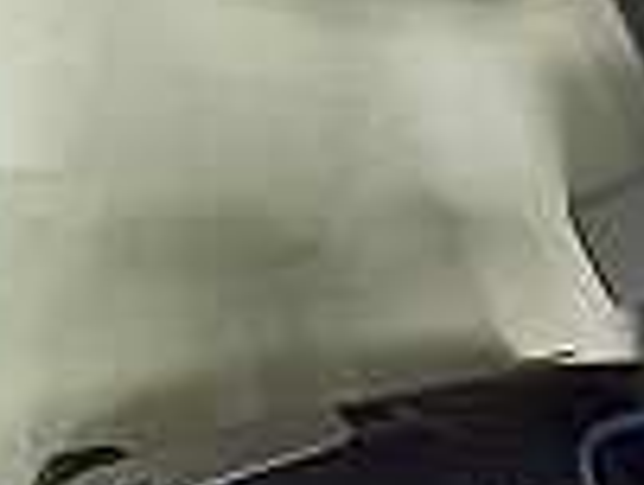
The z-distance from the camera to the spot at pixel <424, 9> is 107.8 centimeters.
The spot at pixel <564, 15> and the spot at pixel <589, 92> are 19.9 centimeters apart.
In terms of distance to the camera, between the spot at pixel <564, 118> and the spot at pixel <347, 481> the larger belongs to the spot at pixel <564, 118>.
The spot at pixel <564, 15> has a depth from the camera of 136.2 centimeters.
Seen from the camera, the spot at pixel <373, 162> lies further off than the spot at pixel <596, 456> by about 36.1 centimeters.
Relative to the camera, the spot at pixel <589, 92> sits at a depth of 129.0 centimeters.
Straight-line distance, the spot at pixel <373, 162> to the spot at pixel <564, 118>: 52.8 centimeters.
